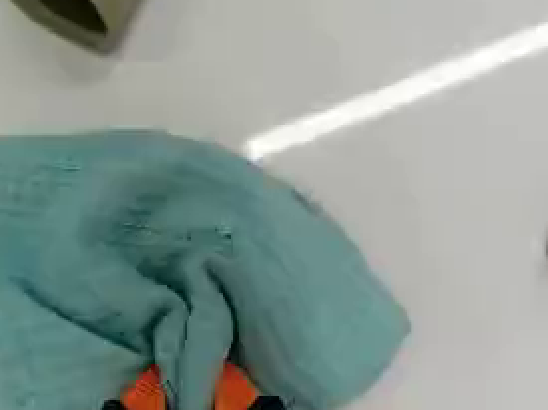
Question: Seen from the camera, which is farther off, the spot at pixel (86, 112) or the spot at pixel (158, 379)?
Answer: The spot at pixel (86, 112).

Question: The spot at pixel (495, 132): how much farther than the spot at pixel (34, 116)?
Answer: About 3.6 centimeters.

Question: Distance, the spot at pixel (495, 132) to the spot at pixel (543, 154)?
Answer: About 2.5 centimeters.

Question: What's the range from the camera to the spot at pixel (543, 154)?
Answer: About 26.9 centimeters.

